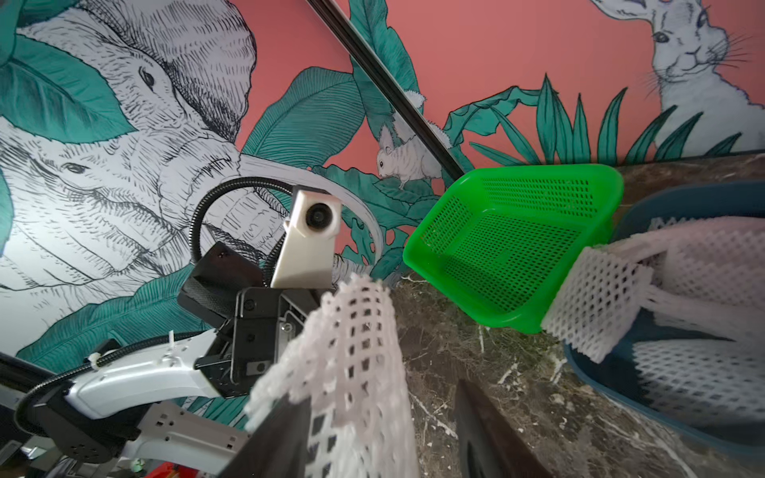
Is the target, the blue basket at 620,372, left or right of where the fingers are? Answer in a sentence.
Relative to the gripper, the blue basket at 620,372 is on the right.
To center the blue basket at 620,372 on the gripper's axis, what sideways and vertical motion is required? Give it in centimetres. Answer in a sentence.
To line the gripper up with the blue basket at 620,372 in its own frame, it should move 26.3 centimetres right and 15.9 centimetres down.
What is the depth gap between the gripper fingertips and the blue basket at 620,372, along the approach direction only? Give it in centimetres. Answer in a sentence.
The forward offset of the blue basket at 620,372 from the gripper's fingertips along the tool axis is 14.4 centimetres.
